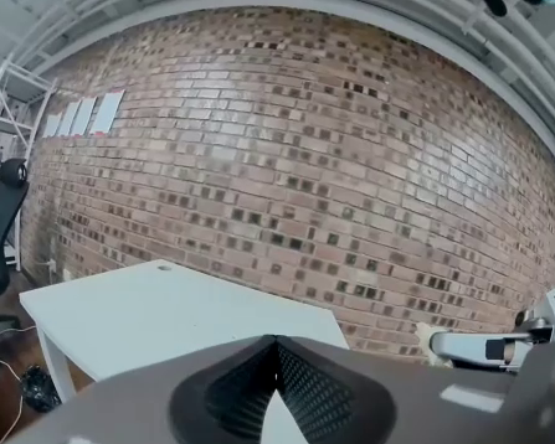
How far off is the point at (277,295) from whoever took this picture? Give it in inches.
roughly 29.4 inches

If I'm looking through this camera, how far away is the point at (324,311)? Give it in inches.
roughly 26.9 inches

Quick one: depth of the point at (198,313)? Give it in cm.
roughly 43.9 centimeters

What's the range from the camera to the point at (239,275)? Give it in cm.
roughly 76.1 centimeters

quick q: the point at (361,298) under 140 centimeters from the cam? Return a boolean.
true

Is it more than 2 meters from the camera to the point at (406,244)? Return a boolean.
false

